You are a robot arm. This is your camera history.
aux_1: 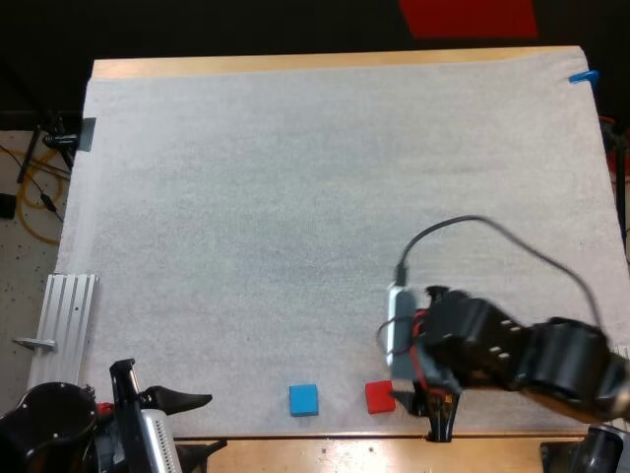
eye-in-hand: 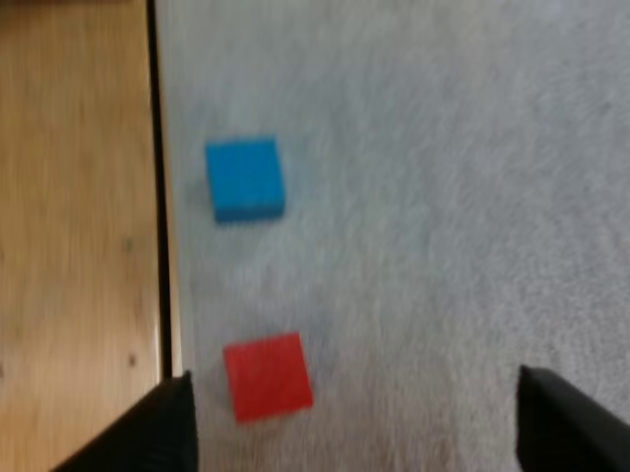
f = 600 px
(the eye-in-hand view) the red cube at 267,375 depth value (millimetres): 301
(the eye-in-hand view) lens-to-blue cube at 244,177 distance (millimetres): 326
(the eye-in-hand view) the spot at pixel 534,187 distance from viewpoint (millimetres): 388
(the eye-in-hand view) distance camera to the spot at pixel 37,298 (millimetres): 335
